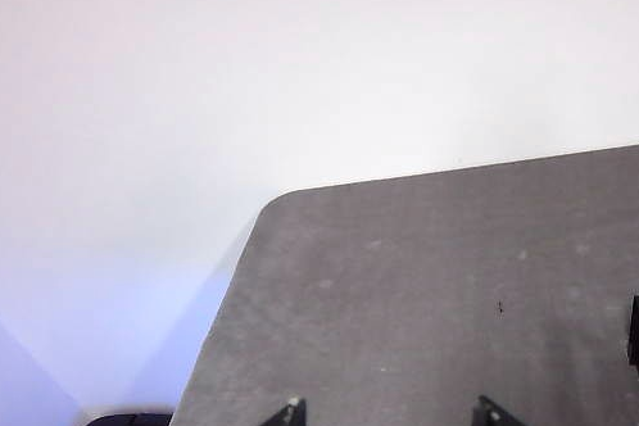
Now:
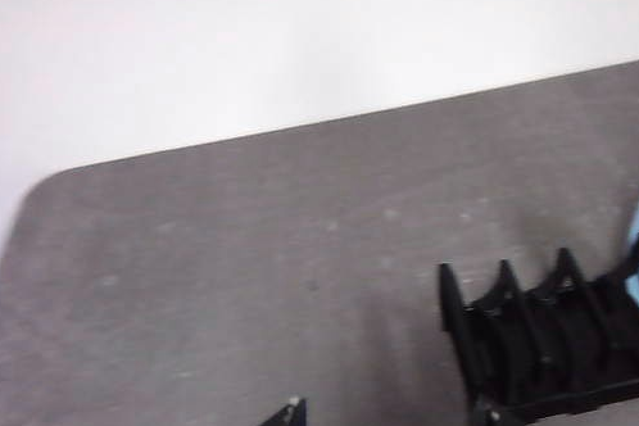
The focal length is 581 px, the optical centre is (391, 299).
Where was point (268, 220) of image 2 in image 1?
[464, 245]
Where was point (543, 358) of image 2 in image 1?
out of view
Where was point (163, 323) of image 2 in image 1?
[367, 324]
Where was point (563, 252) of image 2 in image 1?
out of view
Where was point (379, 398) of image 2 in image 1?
[559, 417]
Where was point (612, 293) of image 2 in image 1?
out of view
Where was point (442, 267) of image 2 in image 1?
[635, 299]
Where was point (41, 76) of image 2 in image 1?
[292, 111]
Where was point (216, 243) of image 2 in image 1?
[416, 261]
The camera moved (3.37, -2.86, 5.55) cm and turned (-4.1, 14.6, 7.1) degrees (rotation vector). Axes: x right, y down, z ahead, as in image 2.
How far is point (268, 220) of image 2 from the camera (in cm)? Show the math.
Same point in image 1: (464, 245)
Lens distortion: small
Without the rotation = (464, 245) rotated by (4.1, -14.6, -7.1) degrees = (305, 203)
Shift in x = 305 - 268 = 37 px
Pixels from centre = 305 - 391 = -86 px
Depth = (focal length × move right - pixels from centre × move ahead) / shift = (581 × 3.37 - (-86) × 5.55) / 37 = (1957.97 - (-477.3)) / 37 = 2435.27 / 37 = 65.8 cm
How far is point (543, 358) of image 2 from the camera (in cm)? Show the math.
Same point in image 1: out of view, so can't triangulate
Depth ≈ 42.3 cm
